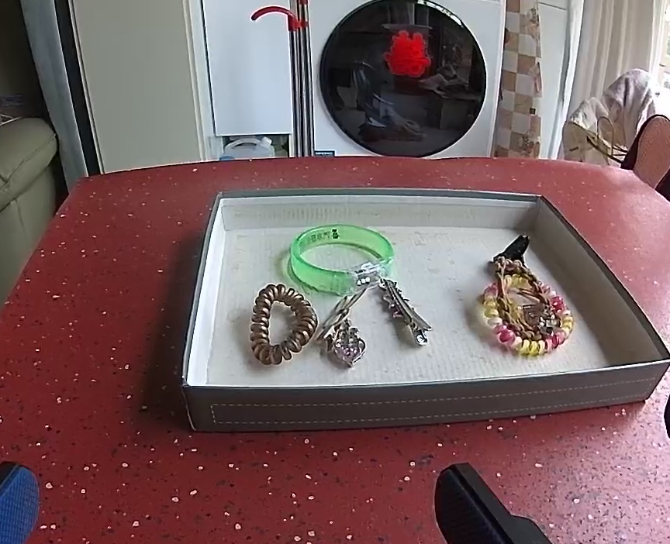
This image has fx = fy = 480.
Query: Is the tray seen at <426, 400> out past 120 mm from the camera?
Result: yep
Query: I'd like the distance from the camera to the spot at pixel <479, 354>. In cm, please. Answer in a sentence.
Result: From where the picture was taken, the spot at pixel <479, 354> is about 28.0 cm away.
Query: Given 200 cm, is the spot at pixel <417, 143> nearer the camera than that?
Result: yep
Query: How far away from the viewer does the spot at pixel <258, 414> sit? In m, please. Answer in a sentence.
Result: The distance between the lens and the spot at pixel <258, 414> is 0.220 m.
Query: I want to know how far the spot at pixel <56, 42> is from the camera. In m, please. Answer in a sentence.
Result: The camera is separated from the spot at pixel <56, 42> by 0.856 m.
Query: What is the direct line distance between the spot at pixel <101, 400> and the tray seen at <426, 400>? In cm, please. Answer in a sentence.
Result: The actual distance between the spot at pixel <101, 400> and the tray seen at <426, 400> is close to 17.7 cm.
